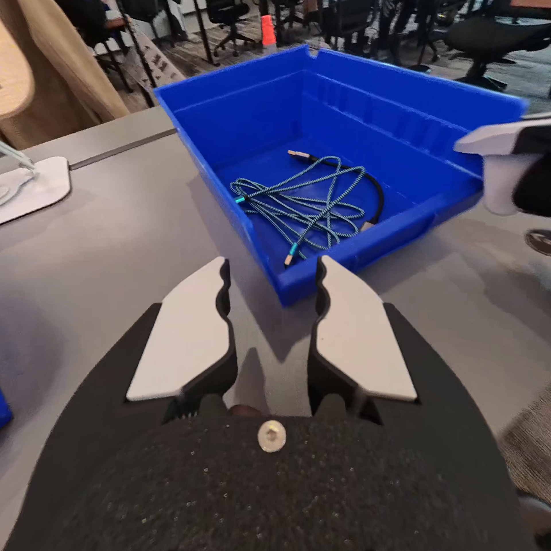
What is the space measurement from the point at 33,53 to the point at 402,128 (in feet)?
5.323

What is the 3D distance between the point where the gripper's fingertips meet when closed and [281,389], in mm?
95

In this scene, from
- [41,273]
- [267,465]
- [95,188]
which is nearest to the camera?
[267,465]

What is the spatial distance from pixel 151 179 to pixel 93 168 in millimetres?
134

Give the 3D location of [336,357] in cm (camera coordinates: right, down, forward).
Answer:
(1.9, 2.5, 7.0)

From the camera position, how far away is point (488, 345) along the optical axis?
0.167 meters

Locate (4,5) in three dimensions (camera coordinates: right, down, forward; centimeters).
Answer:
(-102.8, -102.3, 87.7)

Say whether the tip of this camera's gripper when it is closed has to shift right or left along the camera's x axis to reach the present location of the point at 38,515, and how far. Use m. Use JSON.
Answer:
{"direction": "left", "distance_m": 0.042}

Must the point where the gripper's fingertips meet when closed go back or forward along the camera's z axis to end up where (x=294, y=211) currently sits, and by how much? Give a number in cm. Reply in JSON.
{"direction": "forward", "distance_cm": 11.9}

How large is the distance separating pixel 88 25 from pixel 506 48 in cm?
245.4

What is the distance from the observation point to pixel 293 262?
0.742 feet

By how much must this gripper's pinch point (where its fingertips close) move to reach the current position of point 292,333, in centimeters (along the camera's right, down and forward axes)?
(1.5, 5.7, 4.6)

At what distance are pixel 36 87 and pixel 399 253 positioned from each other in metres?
1.730

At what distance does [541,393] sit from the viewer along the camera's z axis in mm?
147

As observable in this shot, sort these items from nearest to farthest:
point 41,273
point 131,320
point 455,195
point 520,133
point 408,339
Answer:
point 408,339 < point 520,133 < point 455,195 < point 131,320 < point 41,273

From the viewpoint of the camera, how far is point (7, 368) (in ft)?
0.652

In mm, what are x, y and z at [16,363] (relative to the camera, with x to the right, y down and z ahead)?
(-224, 76, 200)

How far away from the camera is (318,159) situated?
1.015 feet

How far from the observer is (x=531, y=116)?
0.160 metres

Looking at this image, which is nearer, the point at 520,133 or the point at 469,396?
the point at 469,396

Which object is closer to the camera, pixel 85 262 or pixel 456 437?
pixel 456 437

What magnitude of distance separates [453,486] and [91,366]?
24.1cm

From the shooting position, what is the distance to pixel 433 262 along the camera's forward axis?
21.3 centimetres

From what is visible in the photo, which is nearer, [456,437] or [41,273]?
[456,437]

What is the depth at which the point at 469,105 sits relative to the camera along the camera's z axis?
0.182 metres

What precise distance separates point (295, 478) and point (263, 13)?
124.24 inches

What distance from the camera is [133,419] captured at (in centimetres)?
5.5
